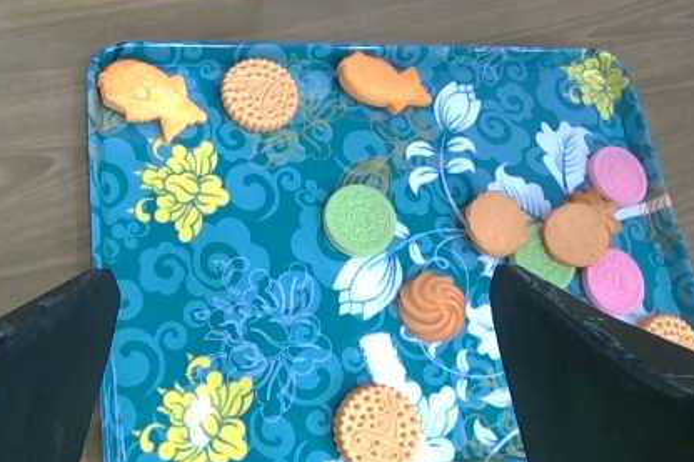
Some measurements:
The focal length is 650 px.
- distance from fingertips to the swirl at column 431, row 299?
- 23.8 cm
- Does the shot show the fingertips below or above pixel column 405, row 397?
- Above
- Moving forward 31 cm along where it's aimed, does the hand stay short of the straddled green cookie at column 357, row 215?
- No
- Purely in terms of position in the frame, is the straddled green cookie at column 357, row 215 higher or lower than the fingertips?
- Higher
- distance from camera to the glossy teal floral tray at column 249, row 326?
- 35.5 cm
